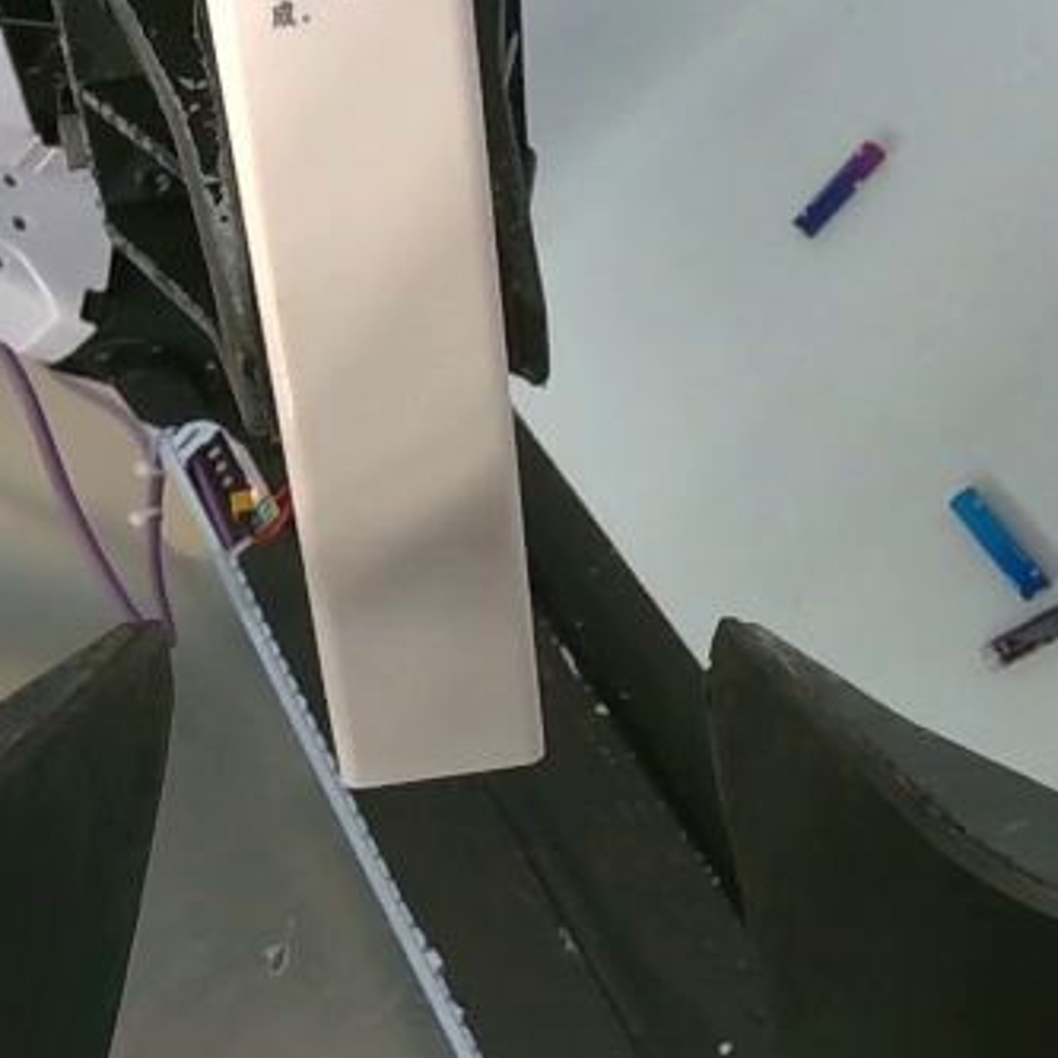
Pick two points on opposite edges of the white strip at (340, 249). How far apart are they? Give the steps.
True span ~ 2.7 cm
Edge pixels: (256, 262), (492, 228)
Span in the image = sqrt((492 - 256)**2 + (262 - 228)**2) = 238 px
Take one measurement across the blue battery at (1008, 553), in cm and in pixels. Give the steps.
True span ~ 4.4 cm
Edge pixels: (959, 492), (1041, 593)
Span in the image = sqrt((1041 - 959)**2 + (593 - 492)**2) = 130 px
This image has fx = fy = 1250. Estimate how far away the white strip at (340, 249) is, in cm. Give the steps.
Distance = focal length * true span / span in the image = 1250 * 2.7 / 238 = 14.2 cm
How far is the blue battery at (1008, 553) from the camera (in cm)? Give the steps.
Distance = focal length * true span / span in the image = 1250 * 4.4 / 130 = 42.3 cm
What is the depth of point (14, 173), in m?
0.47
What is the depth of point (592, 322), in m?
0.55
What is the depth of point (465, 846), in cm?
50.7
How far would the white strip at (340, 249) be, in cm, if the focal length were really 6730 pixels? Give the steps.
Distance = focal length * true span / span in the image = 6730 * 2.7 / 238 = 76.3 cm
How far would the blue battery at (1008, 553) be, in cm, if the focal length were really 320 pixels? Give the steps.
Distance = focal length * true span / span in the image = 320 * 4.4 / 130 = 10.8 cm
